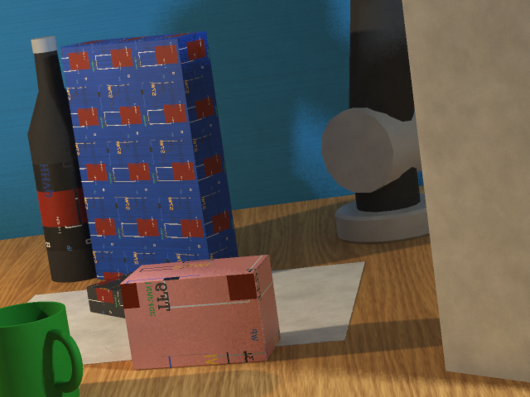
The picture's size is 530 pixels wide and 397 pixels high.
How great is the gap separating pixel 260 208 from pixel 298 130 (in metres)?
0.125

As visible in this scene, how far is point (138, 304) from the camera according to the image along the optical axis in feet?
4.730

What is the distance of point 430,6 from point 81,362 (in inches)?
17.21

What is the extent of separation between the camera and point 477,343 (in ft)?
4.251

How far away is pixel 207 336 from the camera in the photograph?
4.703 feet

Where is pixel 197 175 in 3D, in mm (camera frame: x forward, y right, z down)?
(1733, -77, -26)

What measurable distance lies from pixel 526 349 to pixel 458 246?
0.103 m

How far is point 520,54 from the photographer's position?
119.8 cm

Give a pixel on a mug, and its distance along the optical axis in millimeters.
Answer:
(38,351), 1356 millimeters

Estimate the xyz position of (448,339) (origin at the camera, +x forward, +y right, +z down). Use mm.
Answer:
(1317, 160, 123)

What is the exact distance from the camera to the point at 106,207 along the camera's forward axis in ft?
5.998

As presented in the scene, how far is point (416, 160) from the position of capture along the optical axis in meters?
1.868

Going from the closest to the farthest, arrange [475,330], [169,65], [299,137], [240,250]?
[475,330]
[169,65]
[240,250]
[299,137]

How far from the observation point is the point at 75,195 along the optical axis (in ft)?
6.081

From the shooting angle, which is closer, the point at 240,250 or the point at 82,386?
the point at 82,386

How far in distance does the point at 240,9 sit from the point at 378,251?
507mm

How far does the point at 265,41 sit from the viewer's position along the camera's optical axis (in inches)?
85.00

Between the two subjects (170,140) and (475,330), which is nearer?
(475,330)
